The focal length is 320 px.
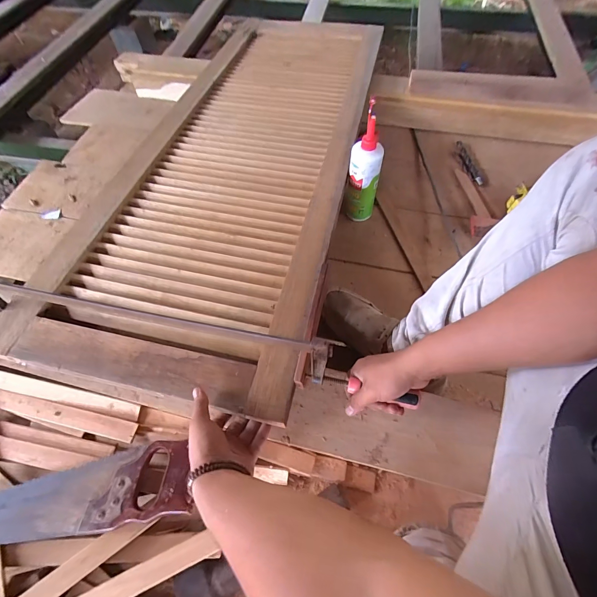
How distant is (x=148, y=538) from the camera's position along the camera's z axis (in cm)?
48.2

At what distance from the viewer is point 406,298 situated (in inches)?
27.44

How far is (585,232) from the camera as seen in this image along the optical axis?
1.107 ft

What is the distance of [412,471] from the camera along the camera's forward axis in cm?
46.0

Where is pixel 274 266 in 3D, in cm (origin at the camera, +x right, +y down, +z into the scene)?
(-4.3, -5.9, 59.1)

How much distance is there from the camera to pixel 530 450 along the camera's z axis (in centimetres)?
32.4

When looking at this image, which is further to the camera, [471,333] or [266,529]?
[471,333]

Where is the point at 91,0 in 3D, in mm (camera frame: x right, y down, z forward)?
(-1174, -1695, 1838)

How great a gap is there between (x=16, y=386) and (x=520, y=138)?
1341 mm

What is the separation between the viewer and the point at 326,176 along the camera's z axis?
70.3cm

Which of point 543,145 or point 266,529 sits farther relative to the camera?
point 543,145

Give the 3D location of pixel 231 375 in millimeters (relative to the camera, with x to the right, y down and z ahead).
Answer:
(-98, 113, 475)

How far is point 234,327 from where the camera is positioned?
1.742ft

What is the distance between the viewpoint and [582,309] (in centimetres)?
30.0

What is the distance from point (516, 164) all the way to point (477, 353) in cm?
73.6

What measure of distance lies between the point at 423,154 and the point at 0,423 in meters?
1.137

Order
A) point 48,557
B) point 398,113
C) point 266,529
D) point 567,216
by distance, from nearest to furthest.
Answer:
1. point 266,529
2. point 567,216
3. point 48,557
4. point 398,113

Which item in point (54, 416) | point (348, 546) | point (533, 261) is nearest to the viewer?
point (348, 546)

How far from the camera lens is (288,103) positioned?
872 millimetres

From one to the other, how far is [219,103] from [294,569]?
1.009 meters

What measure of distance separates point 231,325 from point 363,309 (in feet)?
0.805

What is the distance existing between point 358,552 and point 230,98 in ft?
3.379

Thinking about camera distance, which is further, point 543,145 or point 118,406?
point 543,145
